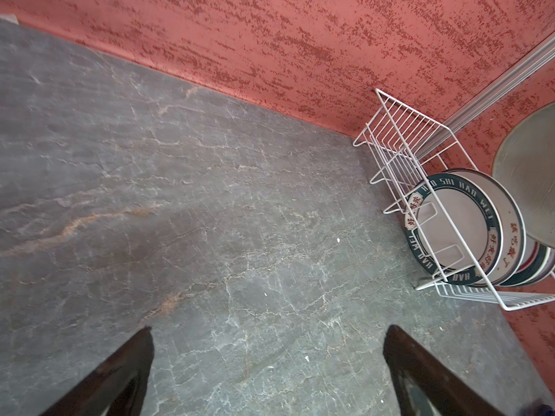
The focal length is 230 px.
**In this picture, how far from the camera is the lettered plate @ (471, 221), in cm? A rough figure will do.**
It's roughly 38 centimeters from the lens.

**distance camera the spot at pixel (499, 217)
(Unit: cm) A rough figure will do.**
Roughly 33 centimeters.

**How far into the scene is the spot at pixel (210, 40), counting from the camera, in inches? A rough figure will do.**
Roughly 15 inches from the viewpoint.

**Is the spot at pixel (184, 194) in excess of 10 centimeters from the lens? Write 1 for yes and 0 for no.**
1

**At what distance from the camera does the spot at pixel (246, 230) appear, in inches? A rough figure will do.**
Maybe 12 inches.

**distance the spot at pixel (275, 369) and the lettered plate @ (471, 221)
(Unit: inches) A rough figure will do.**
Around 14 inches.

